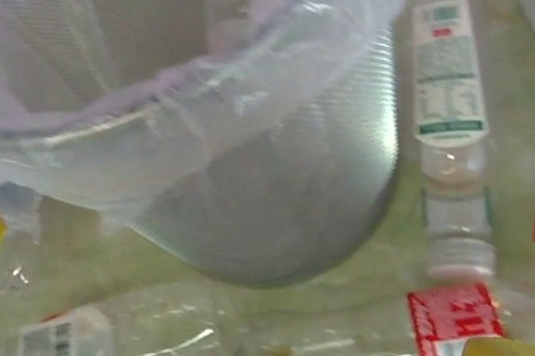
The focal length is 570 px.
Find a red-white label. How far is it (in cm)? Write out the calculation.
Pixel: (449, 315)
Endpoints: (418, 346), (501, 327)
Span in the image = √((501 - 418)² + (346 - 327)²) = 85 px
True span ≈ 4.5 cm
Distance from the camera = focal length · true span / span in the image = 570 · 4.5 / 85 = 30.2 cm
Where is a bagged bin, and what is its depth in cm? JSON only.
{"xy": [139, 12], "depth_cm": 44.3}
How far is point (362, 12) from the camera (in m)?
0.188
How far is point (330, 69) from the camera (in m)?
0.208
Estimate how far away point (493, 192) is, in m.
0.403
